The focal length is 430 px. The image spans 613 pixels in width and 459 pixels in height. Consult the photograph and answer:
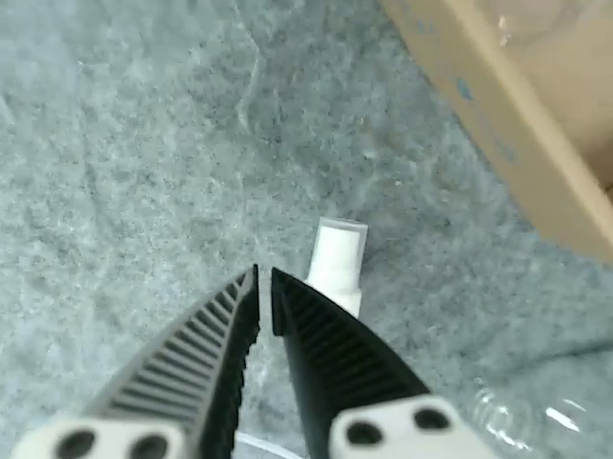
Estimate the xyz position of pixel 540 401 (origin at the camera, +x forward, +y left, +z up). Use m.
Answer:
(0.164, -0.089, -0.063)

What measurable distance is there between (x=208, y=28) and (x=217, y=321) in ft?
0.37

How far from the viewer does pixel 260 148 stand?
0.545 ft

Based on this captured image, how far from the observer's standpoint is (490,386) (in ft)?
0.54

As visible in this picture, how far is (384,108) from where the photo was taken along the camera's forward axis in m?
0.16

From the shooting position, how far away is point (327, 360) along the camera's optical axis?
0.10m

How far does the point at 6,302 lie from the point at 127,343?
57 mm

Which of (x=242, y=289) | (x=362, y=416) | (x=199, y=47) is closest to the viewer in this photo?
(x=362, y=416)

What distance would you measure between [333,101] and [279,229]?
53 millimetres

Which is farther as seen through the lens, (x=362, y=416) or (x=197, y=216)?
(x=197, y=216)

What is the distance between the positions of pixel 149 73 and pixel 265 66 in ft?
0.15

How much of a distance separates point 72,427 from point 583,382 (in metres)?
0.17

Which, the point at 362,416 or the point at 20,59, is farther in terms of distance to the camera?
the point at 20,59

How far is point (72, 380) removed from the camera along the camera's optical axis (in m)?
0.19

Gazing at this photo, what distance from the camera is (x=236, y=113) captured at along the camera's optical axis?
16.5 cm

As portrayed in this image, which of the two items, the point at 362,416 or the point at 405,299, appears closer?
the point at 362,416

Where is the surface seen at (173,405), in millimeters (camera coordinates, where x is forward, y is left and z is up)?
(83, 25, -33)

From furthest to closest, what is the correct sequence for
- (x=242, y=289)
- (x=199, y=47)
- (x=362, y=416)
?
(x=199, y=47), (x=242, y=289), (x=362, y=416)

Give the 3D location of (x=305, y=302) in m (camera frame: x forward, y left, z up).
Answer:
(0.119, 0.000, -0.019)

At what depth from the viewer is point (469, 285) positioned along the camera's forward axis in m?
0.16

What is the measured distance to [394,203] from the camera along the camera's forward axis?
0.16 meters

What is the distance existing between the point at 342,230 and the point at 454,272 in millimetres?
45

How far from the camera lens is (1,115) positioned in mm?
175
